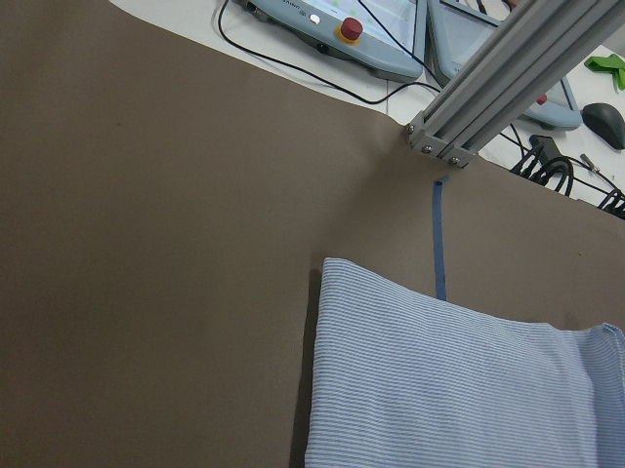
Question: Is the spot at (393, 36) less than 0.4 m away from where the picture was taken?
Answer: No.

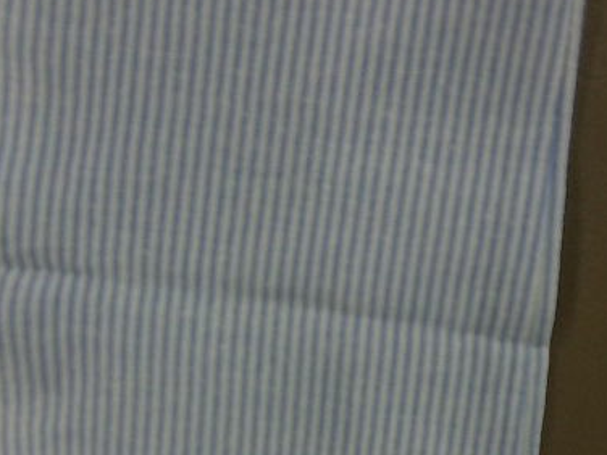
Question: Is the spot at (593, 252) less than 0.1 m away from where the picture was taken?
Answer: No.

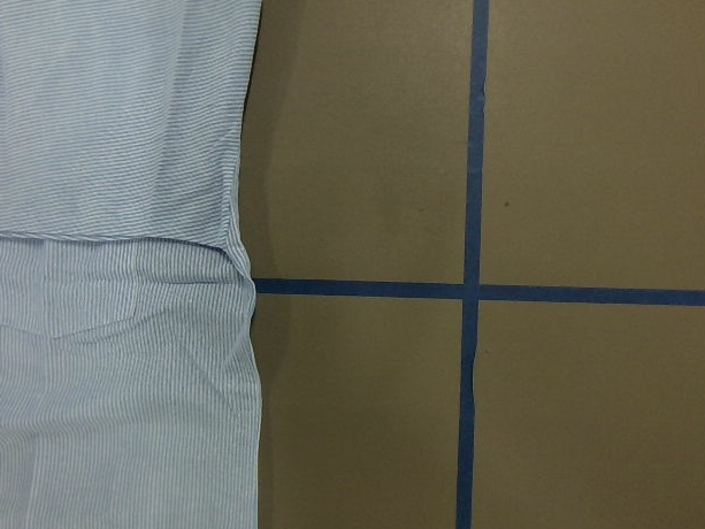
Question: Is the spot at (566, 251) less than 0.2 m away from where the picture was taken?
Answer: No.

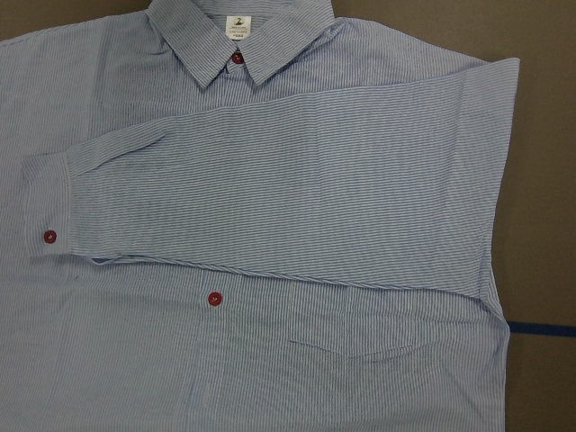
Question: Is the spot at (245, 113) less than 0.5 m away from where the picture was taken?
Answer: Yes.

